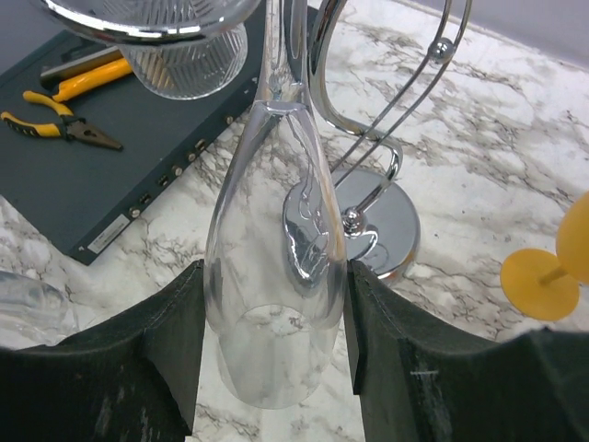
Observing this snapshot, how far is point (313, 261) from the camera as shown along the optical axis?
0.130 m

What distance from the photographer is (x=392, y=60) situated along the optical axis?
1.662ft

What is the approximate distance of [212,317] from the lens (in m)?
0.134

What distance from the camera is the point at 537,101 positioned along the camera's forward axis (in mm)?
462

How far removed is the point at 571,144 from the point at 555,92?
0.272 ft

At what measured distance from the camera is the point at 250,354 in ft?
0.455

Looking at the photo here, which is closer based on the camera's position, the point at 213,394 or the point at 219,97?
the point at 213,394

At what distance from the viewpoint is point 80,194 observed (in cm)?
39.3

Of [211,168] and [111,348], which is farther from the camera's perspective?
[211,168]

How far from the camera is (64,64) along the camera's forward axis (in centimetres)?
44.4

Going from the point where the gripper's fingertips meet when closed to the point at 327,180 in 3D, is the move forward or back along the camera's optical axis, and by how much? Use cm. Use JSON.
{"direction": "back", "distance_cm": 1.9}

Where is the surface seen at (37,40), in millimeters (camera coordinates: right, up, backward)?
(-375, 264, -513)

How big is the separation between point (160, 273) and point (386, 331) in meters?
0.358

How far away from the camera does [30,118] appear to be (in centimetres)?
44.1

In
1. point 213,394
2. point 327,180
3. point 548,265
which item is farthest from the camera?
point 548,265

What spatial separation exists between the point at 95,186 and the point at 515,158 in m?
0.487

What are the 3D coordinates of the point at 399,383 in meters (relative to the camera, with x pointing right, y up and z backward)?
(0.021, -0.032, -0.072)

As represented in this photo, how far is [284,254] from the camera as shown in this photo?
12.6cm

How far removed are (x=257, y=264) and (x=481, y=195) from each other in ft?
1.201

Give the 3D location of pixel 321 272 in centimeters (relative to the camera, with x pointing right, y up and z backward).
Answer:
(0.9, -1.8, -13.2)

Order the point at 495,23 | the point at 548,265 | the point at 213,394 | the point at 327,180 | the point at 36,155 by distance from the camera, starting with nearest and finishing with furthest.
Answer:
the point at 327,180 < the point at 213,394 < the point at 548,265 < the point at 36,155 < the point at 495,23

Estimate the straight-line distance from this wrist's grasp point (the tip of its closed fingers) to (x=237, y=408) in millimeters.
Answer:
245

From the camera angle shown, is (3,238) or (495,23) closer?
(3,238)

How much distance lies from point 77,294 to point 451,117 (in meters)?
0.492

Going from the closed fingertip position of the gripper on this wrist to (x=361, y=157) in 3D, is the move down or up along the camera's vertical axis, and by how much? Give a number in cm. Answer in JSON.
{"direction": "up", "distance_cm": 10.0}

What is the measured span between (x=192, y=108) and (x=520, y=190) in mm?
395

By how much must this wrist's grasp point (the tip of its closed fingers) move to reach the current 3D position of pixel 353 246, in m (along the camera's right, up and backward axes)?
(0.065, -0.004, -0.228)
